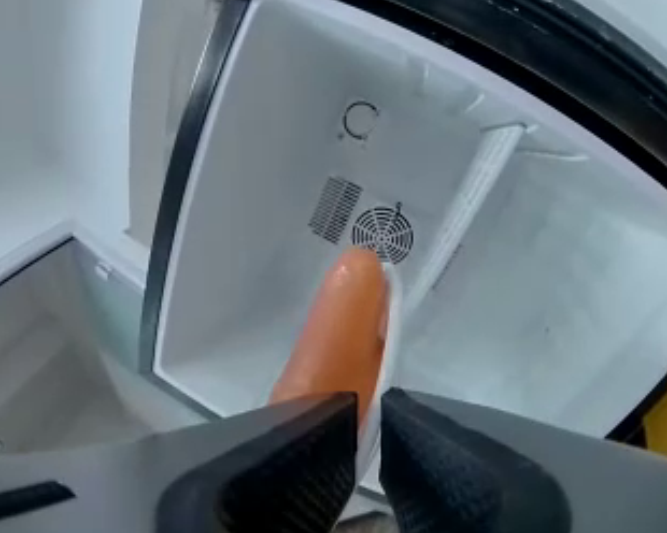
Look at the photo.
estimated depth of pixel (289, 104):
28 cm.
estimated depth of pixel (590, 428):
24 cm.
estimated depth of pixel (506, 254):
38 cm.
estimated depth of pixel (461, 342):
45 cm.
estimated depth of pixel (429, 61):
16 cm.
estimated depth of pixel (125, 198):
136 cm.
